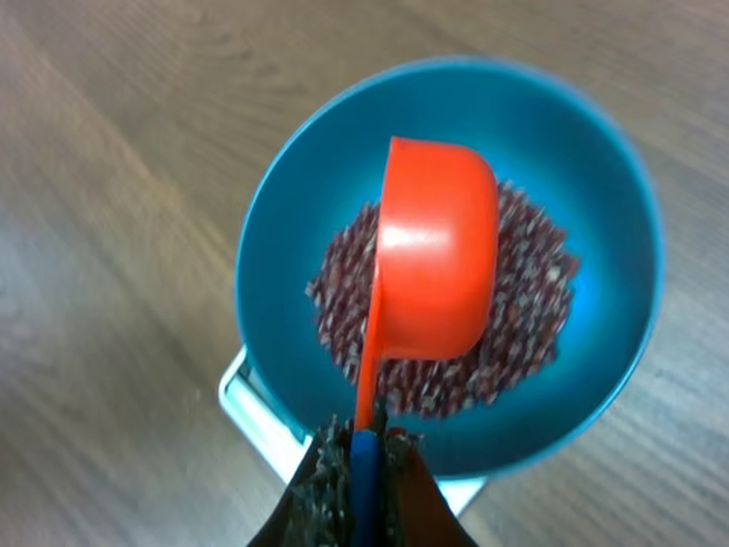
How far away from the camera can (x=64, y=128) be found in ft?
1.448

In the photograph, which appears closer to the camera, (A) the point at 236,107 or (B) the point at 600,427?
(B) the point at 600,427

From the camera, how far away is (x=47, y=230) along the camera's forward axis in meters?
0.418

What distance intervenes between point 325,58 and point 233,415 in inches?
10.09

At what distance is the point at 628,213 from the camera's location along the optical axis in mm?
181

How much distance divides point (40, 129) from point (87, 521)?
33.8cm

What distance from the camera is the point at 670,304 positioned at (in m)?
0.248

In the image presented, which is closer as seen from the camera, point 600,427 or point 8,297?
point 600,427

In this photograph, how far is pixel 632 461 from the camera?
23.9cm

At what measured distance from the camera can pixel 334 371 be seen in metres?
0.243

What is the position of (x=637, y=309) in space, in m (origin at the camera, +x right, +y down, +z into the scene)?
(0.096, 0.013, 0.170)

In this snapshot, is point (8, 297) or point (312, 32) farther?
point (8, 297)

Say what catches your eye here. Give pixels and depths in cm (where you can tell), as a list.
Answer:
- beans [533, 289]: 22.8 cm
- scoop [430, 249]
- bowl [275, 228]: 23.5 cm

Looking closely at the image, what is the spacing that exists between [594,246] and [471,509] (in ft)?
0.493

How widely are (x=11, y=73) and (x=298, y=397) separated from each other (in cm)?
49.1

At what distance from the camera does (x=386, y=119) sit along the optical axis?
9.19 inches

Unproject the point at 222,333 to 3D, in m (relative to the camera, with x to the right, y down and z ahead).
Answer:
(-0.096, 0.041, 0.336)

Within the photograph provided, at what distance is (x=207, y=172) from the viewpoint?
373 mm
